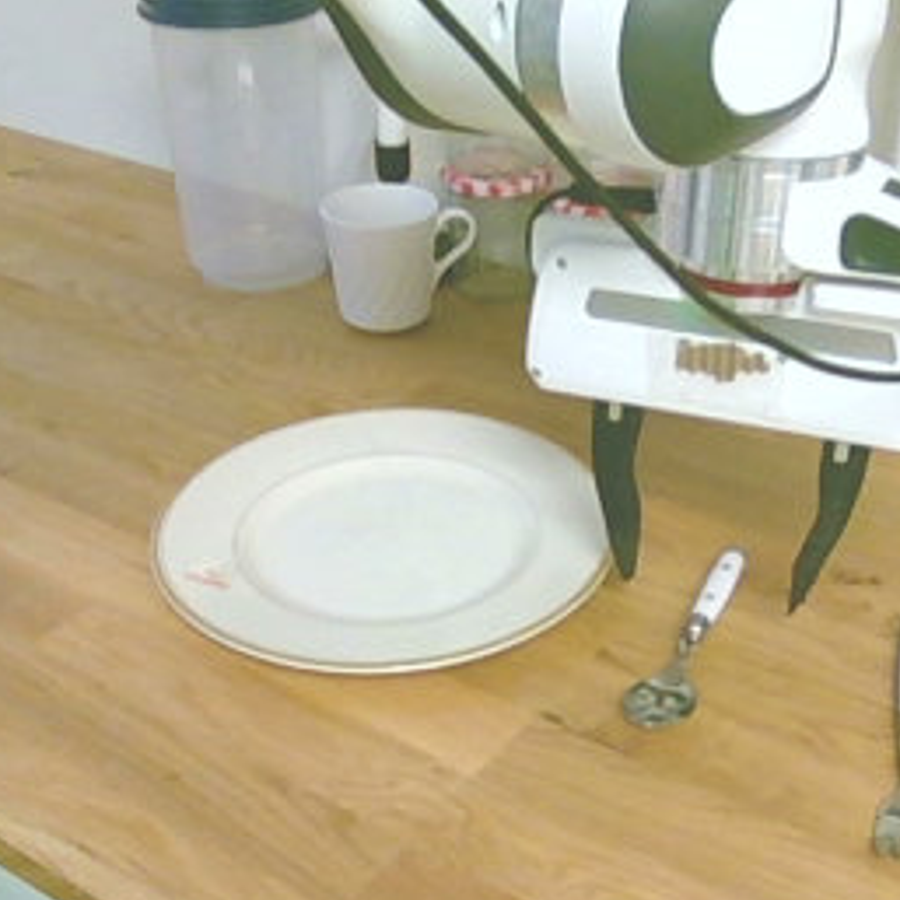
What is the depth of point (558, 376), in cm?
65.2
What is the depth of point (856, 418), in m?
0.603
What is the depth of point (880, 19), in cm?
52.6
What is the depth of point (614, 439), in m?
0.665
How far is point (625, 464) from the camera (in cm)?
66.9
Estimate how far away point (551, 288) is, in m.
0.630
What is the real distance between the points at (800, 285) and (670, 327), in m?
0.061
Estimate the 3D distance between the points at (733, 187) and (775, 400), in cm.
10.3
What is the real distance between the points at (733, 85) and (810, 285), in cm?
13.3
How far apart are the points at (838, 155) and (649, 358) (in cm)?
12.2
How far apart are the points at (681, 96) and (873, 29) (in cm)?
11.9
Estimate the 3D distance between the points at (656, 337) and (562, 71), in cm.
17.2
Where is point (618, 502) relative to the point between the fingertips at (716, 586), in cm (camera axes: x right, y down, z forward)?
-5.0, -4.1, -1.4
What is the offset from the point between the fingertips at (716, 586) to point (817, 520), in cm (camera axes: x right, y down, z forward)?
3.9, -2.9, -5.3
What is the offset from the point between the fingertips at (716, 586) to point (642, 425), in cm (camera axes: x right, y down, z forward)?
-4.1, -7.4, -4.1
